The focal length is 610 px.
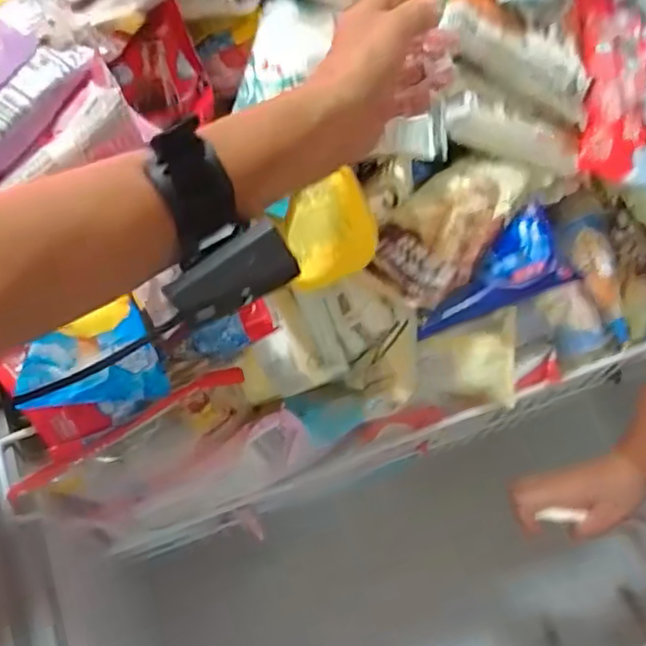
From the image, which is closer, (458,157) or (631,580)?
(458,157)

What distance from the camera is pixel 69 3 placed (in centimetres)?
39.8

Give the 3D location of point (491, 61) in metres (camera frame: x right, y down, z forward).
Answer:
(0.129, -0.199, 0.496)

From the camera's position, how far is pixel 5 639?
36.3cm

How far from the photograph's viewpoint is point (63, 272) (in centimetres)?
28.8

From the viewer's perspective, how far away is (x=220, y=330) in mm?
445

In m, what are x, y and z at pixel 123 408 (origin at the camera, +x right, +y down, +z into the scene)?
(-0.137, 0.059, 0.406)

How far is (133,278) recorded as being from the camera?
320 mm

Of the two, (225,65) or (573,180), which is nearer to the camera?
(225,65)

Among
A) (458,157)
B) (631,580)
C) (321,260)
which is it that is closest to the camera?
(321,260)

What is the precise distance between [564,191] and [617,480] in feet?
0.84

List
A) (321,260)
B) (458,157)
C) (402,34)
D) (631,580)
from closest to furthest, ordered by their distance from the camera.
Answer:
(402,34), (321,260), (458,157), (631,580)

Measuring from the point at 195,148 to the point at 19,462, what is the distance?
25.8 cm

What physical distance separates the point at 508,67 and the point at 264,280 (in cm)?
30.1

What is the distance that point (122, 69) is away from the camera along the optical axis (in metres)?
0.41

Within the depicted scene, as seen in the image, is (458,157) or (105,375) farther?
(458,157)

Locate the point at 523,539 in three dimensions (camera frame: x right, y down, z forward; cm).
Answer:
(25.0, 27.2, 74.6)

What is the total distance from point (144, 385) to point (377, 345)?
0.19 meters

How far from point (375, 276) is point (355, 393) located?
0.331 ft

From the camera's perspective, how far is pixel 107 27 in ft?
1.28

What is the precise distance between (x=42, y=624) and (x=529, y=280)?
0.44 metres

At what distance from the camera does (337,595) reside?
73.7 cm

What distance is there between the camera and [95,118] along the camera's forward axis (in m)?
0.39
